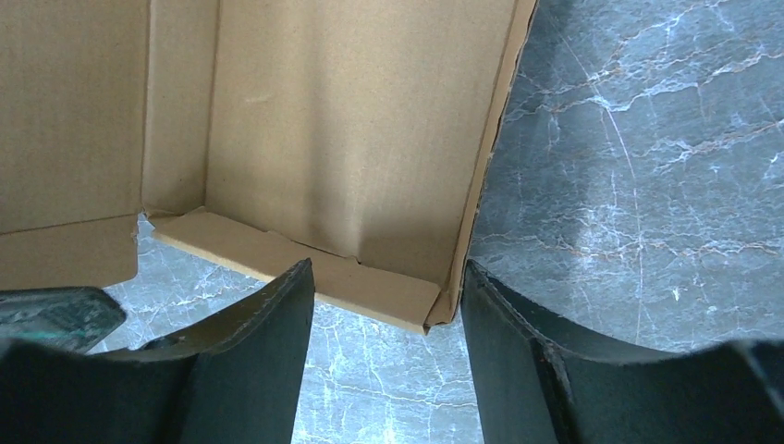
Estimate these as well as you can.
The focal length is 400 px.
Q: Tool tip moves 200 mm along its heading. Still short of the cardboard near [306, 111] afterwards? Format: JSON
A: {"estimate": false}
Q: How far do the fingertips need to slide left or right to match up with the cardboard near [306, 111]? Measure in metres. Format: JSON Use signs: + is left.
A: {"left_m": 0.034}
